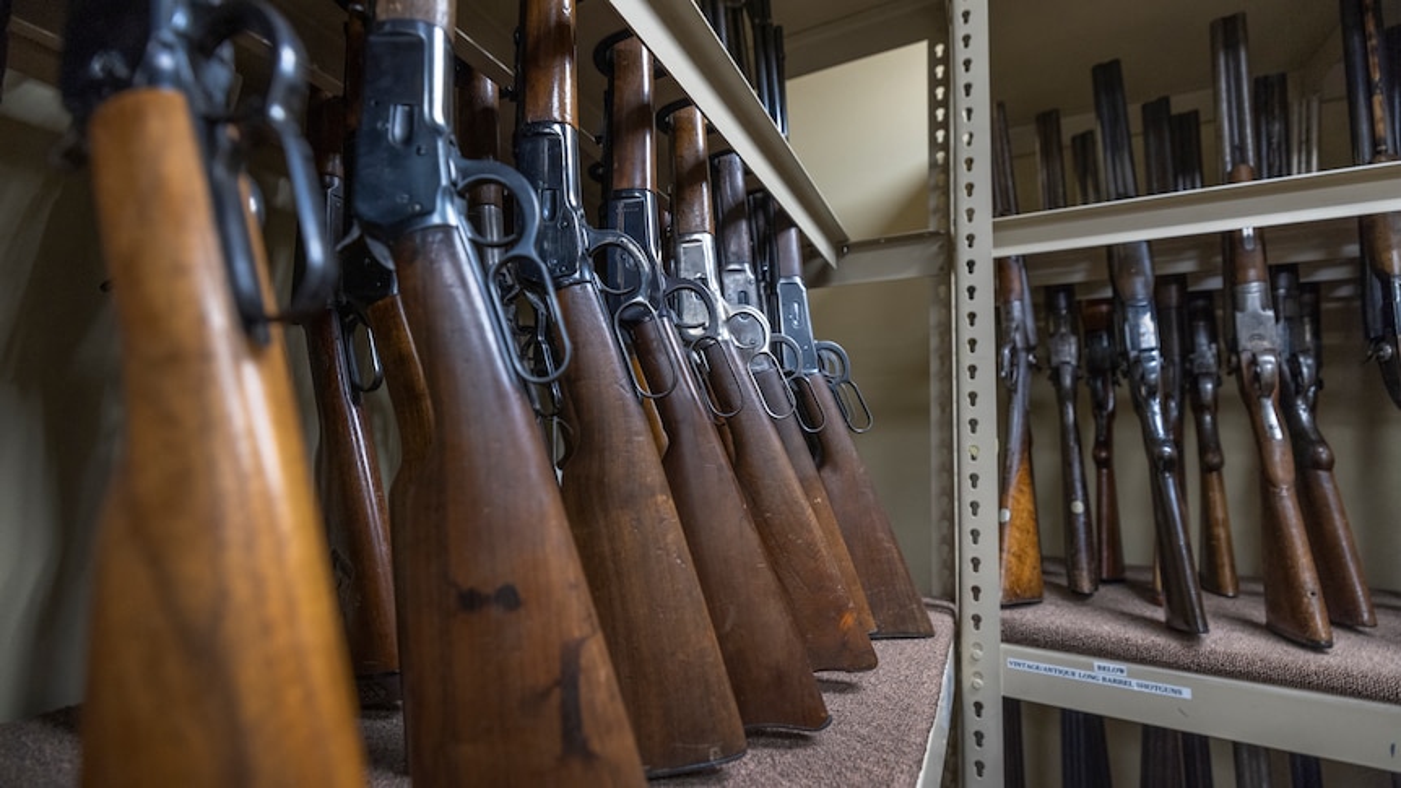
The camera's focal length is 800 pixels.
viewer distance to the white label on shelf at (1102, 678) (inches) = 31.0
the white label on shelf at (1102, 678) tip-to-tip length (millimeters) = 180
